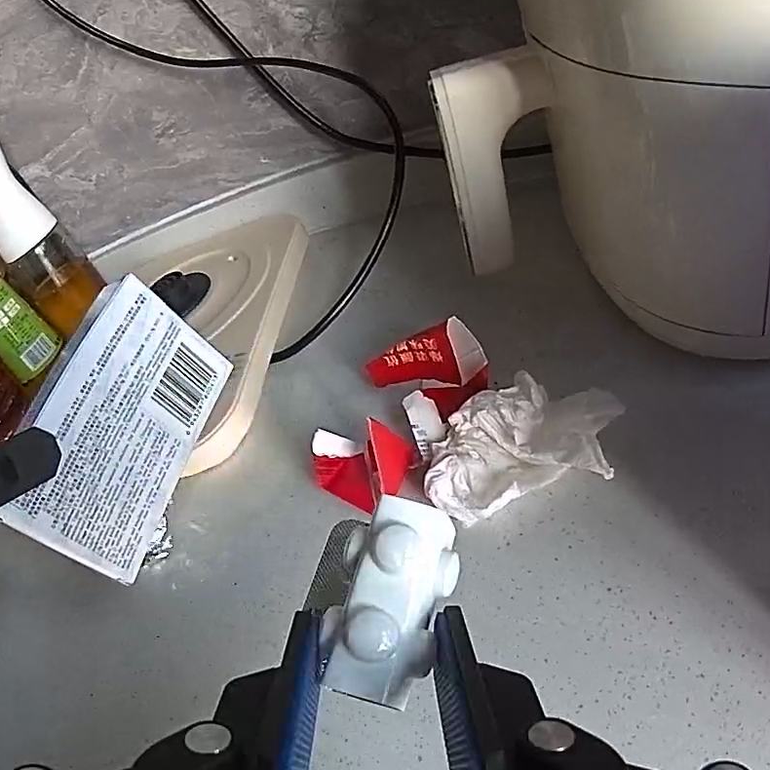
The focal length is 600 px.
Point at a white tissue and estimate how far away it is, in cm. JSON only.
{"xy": [510, 442], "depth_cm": 23.7}
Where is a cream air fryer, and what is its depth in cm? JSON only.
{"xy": [689, 210], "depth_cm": 18.2}
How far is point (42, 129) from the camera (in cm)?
36.0
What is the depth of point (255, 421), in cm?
32.3
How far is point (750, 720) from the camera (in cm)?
15.5
